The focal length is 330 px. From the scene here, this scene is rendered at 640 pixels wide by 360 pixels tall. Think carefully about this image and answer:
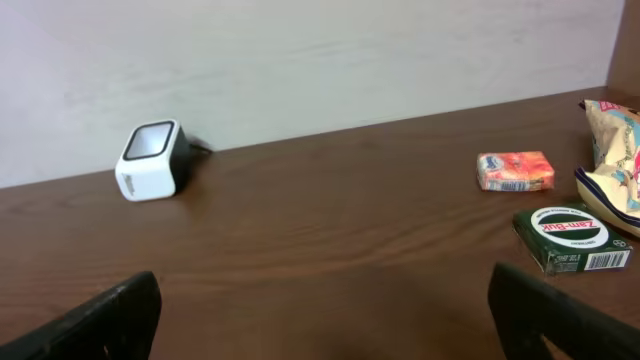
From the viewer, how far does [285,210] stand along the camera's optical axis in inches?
16.88

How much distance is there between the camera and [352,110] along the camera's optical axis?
61.1 centimetres

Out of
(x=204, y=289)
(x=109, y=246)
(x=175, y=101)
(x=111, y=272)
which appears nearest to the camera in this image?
(x=204, y=289)

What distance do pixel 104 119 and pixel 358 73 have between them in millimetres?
463

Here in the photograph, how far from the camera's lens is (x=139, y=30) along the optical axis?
511 mm

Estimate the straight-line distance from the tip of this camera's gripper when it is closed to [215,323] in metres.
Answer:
0.239

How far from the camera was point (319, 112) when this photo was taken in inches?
23.92

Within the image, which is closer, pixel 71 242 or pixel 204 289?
pixel 204 289

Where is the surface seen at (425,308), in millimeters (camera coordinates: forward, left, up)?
(272, -91, -109)

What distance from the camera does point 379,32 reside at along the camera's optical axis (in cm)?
54.3

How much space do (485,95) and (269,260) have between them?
52.0 centimetres

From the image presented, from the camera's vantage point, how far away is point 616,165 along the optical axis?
1.062 ft

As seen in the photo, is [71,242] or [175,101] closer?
[71,242]

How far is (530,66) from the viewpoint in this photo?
59.5 cm

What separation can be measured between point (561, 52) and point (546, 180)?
14.39 inches

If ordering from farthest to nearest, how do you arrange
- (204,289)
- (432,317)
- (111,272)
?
(111,272) → (204,289) → (432,317)

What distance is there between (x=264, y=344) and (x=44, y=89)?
0.582 meters

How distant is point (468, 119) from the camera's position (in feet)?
1.913

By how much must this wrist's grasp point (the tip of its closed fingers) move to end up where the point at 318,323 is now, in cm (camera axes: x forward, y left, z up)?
(18.1, -0.1, -8.9)

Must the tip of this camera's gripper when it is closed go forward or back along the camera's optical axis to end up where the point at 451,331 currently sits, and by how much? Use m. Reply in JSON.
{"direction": "forward", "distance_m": 0.156}

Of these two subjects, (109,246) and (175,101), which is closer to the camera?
(109,246)

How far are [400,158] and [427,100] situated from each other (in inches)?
7.15

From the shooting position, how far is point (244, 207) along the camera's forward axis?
45.2 centimetres

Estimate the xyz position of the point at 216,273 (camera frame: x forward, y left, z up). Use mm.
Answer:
(349, 108, -102)

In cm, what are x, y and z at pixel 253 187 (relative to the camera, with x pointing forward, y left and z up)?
(49.5, 9.7, -1.3)

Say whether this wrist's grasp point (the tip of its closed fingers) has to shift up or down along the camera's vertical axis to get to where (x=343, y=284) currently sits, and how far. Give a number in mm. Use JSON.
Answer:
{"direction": "down", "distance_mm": 66}

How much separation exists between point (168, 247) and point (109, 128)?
32.4cm
